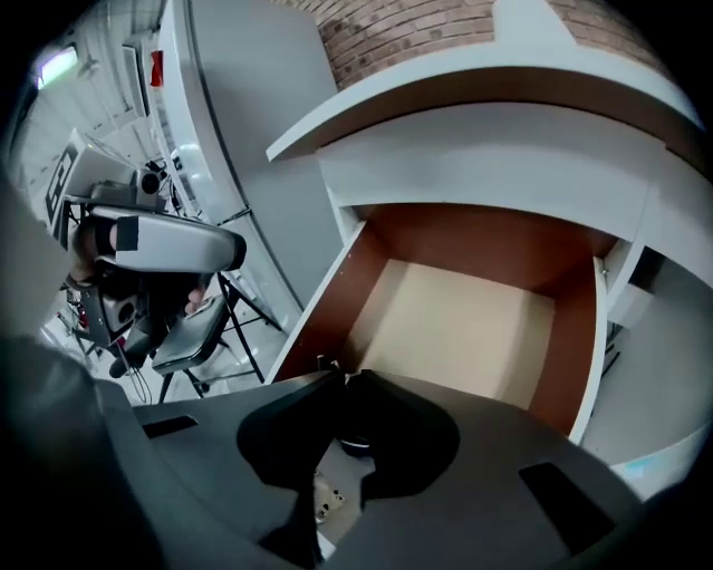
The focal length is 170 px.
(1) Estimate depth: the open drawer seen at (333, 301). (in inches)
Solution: 9
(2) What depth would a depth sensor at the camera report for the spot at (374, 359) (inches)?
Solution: 9
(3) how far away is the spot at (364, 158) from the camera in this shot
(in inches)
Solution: 6
